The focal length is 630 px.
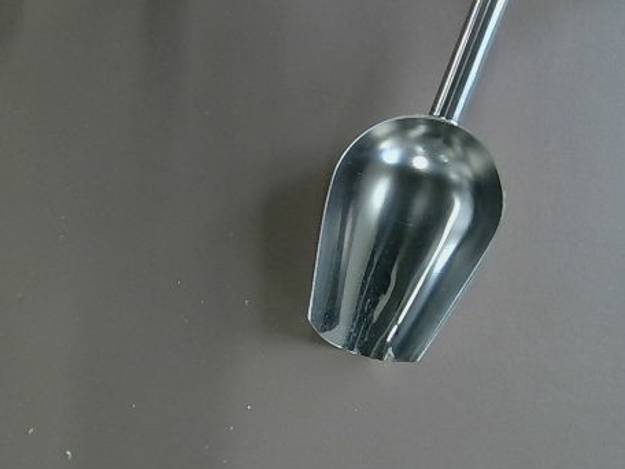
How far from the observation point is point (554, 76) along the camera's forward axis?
1.276ft

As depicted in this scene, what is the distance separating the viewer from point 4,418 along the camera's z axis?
389mm

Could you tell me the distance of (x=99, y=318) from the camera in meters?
0.389

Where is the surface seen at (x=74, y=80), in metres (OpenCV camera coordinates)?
(-0.148, -0.096, 0.392)

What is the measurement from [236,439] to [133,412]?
2.54 inches

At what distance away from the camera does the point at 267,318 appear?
388 millimetres

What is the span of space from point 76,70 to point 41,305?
146 millimetres

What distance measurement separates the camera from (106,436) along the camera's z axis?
0.388 meters

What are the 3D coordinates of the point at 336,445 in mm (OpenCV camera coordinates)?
(14, 127, 387)

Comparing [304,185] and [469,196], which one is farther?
[304,185]

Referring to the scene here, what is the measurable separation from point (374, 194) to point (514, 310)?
11.4 centimetres

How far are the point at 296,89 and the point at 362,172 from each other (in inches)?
2.93

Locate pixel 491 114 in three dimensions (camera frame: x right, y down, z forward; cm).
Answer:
(11.0, -7.4, 38.9)

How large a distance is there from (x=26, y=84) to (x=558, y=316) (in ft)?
1.172

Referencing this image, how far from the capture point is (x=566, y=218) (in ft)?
1.270

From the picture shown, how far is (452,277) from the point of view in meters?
0.362

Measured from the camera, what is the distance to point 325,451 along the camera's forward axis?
0.387 meters

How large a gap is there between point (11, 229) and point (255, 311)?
15.9cm

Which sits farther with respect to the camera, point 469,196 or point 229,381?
point 229,381

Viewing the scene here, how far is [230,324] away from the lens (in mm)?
389

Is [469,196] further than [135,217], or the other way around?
[135,217]
